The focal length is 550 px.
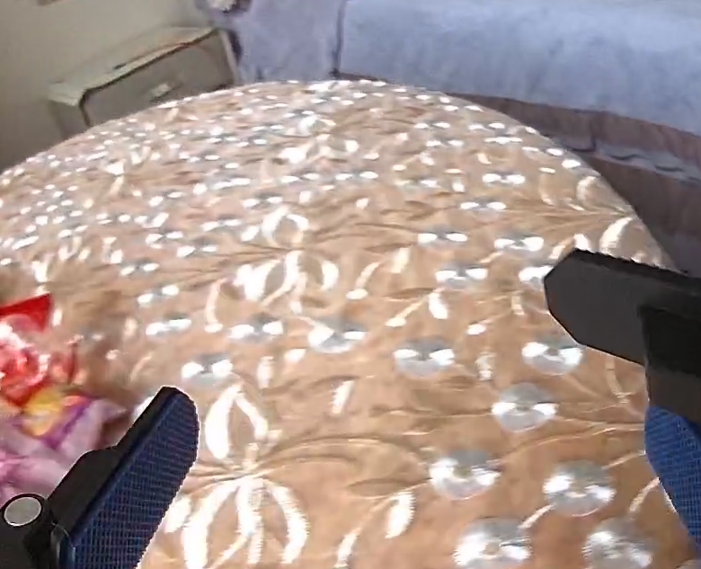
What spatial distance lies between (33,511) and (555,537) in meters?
0.161

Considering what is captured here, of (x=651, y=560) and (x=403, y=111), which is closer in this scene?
(x=651, y=560)

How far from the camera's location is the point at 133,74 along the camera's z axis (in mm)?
1261

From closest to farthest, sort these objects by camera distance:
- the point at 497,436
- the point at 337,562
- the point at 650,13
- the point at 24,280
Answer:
the point at 337,562
the point at 497,436
the point at 24,280
the point at 650,13

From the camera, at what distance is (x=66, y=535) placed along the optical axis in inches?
2.70

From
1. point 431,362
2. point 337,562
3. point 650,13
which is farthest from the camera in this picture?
point 650,13

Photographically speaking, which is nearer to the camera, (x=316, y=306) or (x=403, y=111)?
(x=316, y=306)

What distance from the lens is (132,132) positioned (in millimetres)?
566

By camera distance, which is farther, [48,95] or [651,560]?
[48,95]

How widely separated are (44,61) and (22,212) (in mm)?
1211

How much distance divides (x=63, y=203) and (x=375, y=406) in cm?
38.2

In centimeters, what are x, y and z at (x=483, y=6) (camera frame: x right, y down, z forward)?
(23.6, -50.9, 90.2)

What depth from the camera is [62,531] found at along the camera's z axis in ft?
0.226

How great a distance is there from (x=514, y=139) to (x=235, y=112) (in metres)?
0.296

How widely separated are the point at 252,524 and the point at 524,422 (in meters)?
0.115

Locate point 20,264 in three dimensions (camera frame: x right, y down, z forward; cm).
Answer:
(-27.1, -1.1, 39.4)

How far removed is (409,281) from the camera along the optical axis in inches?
11.38

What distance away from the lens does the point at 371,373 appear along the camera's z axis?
0.248 metres

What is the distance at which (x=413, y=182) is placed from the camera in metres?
0.364

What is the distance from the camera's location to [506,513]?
0.180 metres

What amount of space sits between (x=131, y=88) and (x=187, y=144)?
94.2 centimetres

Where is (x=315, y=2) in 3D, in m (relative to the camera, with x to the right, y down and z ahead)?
(-0.096, -0.646, 1.160)

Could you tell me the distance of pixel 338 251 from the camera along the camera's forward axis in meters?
0.322
